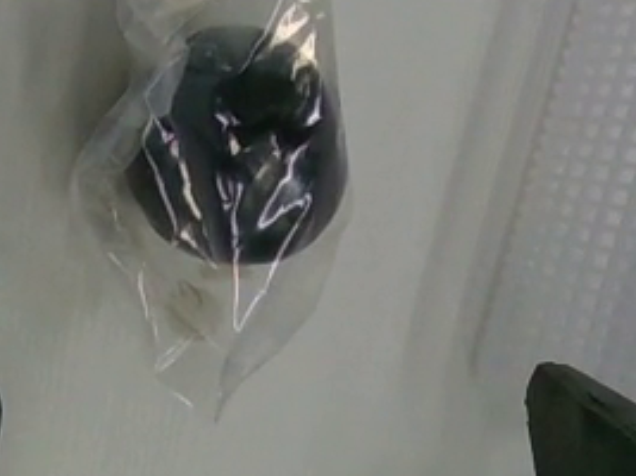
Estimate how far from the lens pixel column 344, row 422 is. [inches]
About 16.5 inches.

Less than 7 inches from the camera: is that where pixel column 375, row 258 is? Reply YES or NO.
NO.

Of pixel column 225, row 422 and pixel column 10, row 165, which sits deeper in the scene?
Pixel column 225, row 422.

